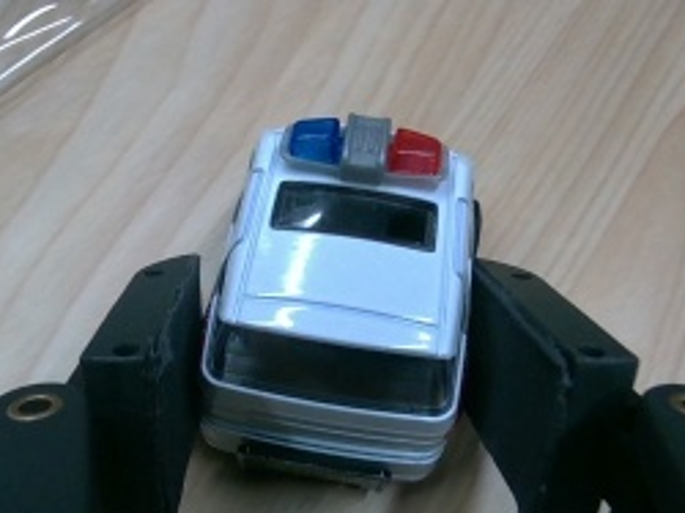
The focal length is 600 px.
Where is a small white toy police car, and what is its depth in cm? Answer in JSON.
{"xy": [332, 344], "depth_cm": 8.2}
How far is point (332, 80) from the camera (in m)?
0.146
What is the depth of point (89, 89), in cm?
14.1
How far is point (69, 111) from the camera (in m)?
0.138
